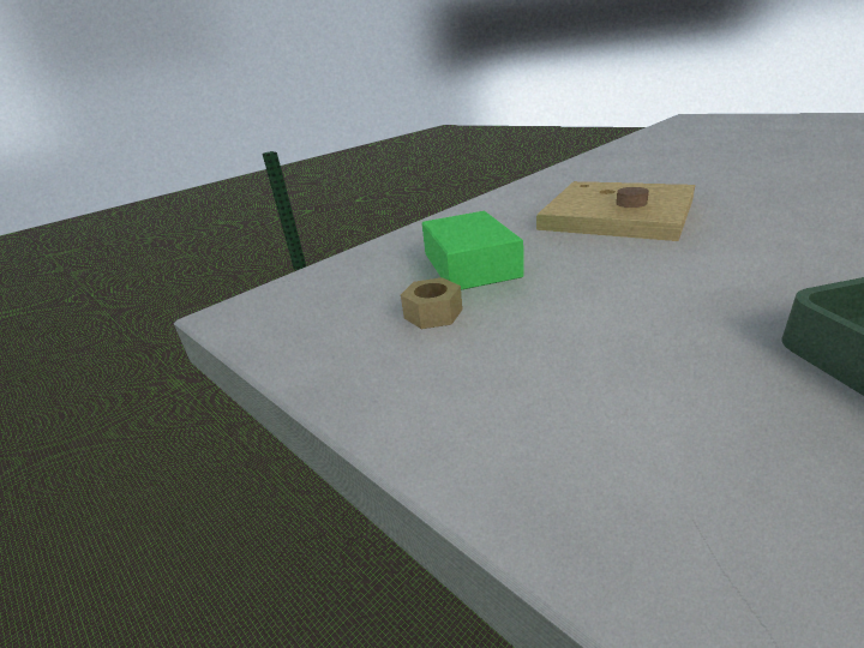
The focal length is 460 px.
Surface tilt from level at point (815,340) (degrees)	90 degrees
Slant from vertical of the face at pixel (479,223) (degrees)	90 degrees
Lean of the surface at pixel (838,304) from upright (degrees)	0 degrees
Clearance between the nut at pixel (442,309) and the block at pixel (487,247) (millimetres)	9 mm
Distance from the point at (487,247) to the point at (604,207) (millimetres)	119 mm
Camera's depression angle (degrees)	30 degrees
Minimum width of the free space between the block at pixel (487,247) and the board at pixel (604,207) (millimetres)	40 mm
